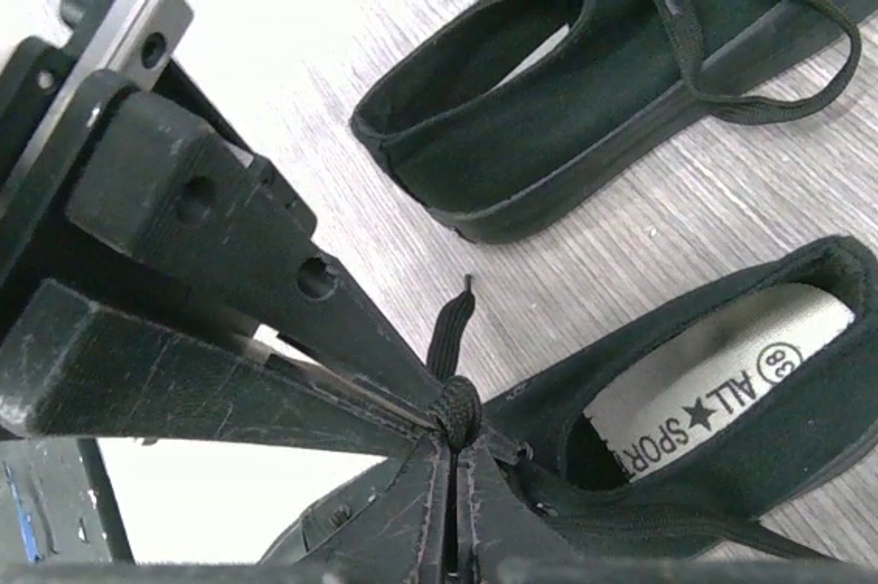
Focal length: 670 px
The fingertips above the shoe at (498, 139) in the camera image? No
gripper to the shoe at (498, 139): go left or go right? Right
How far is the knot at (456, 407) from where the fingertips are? 14 millimeters
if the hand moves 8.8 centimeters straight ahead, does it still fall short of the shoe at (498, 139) Yes
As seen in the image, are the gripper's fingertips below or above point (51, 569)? Above
